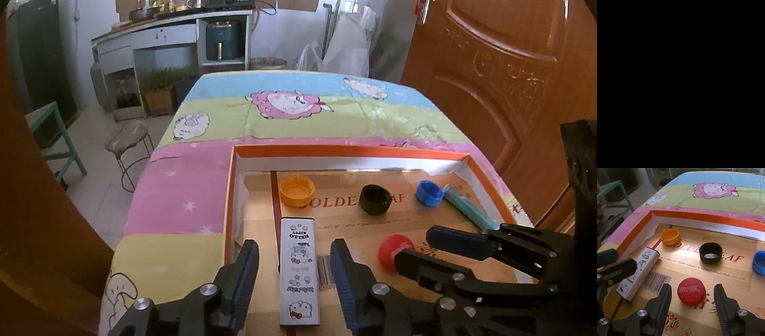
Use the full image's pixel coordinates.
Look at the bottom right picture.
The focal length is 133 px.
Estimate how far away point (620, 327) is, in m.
0.06
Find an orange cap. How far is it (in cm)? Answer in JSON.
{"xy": [669, 236], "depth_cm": 20.6}
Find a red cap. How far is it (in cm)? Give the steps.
Position in the image: (691, 291)
Edge pixels: (680, 299), (703, 283)
Span in the image = √((703 − 680)² + (299 − 283)²) = 28 px
True span ≈ 3.0 cm
Depth = focal length × true span ÷ span in the image = 133 × 3.0 ÷ 28 = 14.2 cm
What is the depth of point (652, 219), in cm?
23.2
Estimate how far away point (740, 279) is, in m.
0.15
